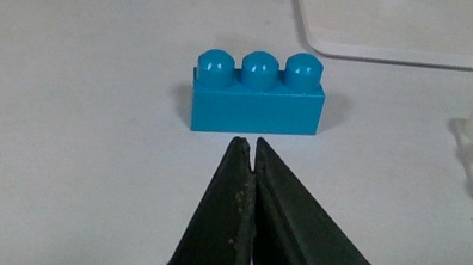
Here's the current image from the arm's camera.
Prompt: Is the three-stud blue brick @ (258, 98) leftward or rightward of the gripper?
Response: right

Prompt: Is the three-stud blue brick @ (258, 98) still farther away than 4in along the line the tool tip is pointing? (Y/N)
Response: Y

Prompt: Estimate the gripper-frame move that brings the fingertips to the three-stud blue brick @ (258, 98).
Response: right by 1.3in, then down by 4.9in, then forward by 8.2in

